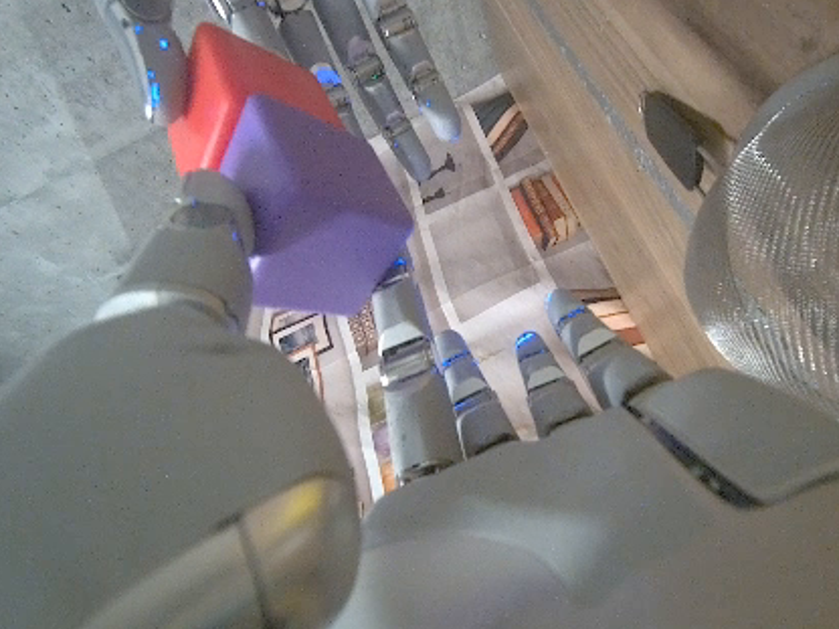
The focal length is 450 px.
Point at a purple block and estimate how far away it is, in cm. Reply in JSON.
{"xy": [330, 215], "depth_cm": 11.6}
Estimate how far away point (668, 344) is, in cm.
48.4
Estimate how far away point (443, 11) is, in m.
0.745
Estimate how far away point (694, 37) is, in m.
0.248
